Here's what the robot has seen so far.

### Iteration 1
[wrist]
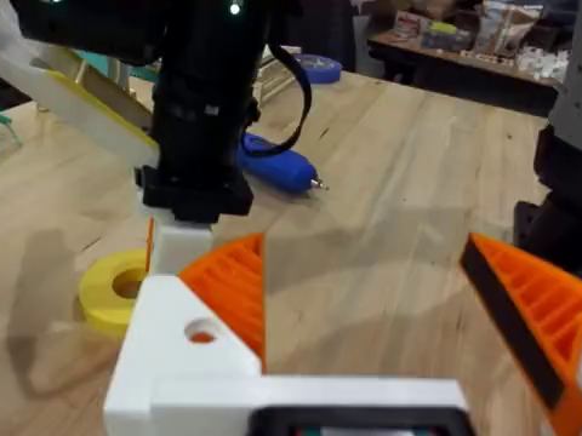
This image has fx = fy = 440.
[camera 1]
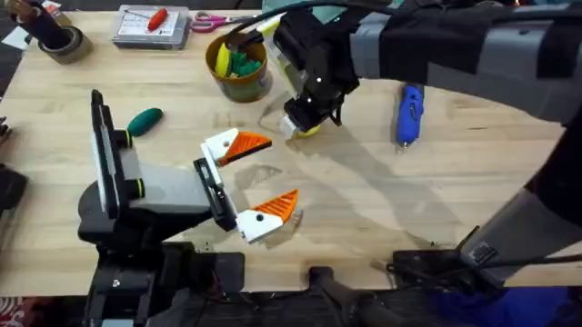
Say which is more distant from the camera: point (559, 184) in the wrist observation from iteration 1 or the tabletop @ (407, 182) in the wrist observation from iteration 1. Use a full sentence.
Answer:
In terms of distance to the camera, between point (559, 184) in the wrist observation from iteration 1 and the tabletop @ (407, 182) in the wrist observation from iteration 1 the larger belongs to the tabletop @ (407, 182) in the wrist observation from iteration 1.

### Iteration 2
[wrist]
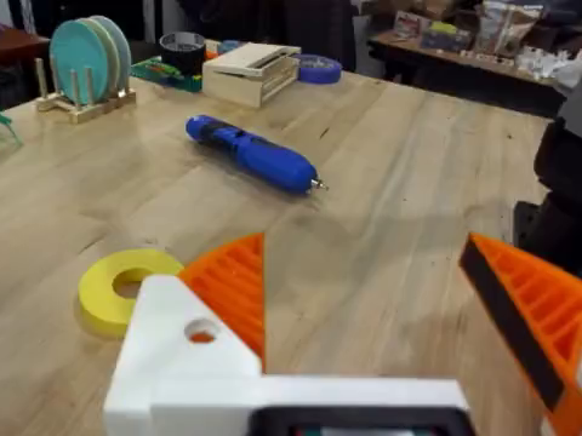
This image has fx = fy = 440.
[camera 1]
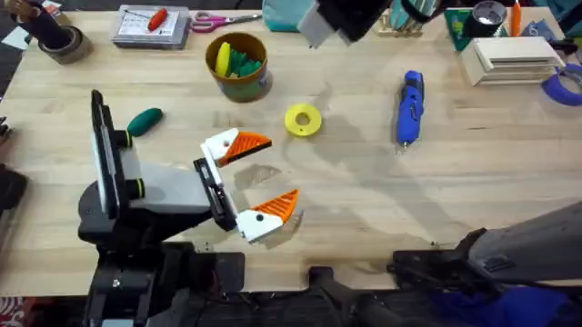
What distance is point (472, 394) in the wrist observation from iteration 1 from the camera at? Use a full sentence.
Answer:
Point (472, 394) in the wrist observation from iteration 1 has a depth from the camera of 335 millimetres.
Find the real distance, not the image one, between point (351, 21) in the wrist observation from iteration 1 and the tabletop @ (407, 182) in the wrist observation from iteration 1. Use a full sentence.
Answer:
Point (351, 21) in the wrist observation from iteration 1 and the tabletop @ (407, 182) in the wrist observation from iteration 1 are 1175 millimetres apart.
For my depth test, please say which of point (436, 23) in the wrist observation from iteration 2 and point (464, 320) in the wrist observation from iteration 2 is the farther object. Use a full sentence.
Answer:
Between point (436, 23) in the wrist observation from iteration 2 and point (464, 320) in the wrist observation from iteration 2, the greater distance from the camera belongs to point (436, 23) in the wrist observation from iteration 2.
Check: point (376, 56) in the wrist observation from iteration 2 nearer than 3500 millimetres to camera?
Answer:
Yep
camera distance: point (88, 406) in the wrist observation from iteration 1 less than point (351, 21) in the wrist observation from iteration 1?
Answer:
Yep
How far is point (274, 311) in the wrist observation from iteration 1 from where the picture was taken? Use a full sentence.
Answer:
The camera sees point (274, 311) in the wrist observation from iteration 1 at a depth of 374 millimetres.
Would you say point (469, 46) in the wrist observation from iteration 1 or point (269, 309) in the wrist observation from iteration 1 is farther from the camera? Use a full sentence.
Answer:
Looking at point (469, 46) in the wrist observation from iteration 1 and point (269, 309) in the wrist observation from iteration 1, the one further back is point (469, 46) in the wrist observation from iteration 1.
